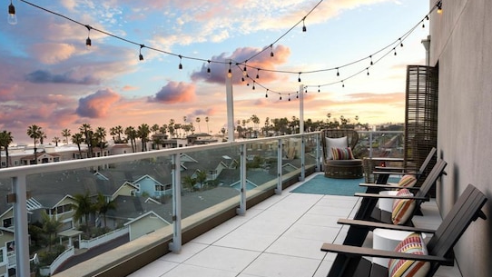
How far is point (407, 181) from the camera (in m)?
4.410
